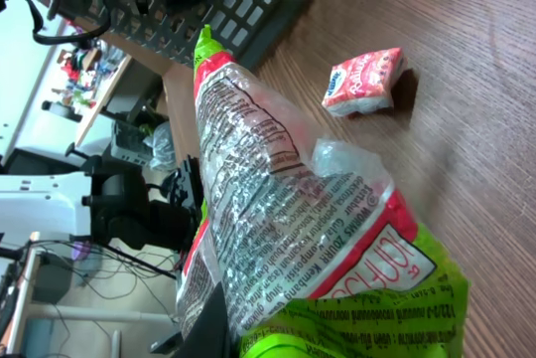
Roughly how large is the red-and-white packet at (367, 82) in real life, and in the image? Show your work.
Real span ≈ 6.7 cm
Edge pixels: (326, 90), (399, 77)
Span in pixels = √((399 − 326)² + (90 − 77)²) = 74 px
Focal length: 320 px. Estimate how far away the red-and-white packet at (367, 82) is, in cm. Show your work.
Distance = focal length × real span ÷ span in pixels = 320 × 6.7 ÷ 74 = 29.0 cm
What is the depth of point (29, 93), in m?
2.401
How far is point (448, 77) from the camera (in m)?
0.275
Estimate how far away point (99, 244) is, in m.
0.368
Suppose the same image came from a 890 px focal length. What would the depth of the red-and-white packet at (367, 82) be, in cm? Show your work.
Distance = focal length × real span ÷ span in pixels = 890 × 6.7 ÷ 74 = 80.6 cm
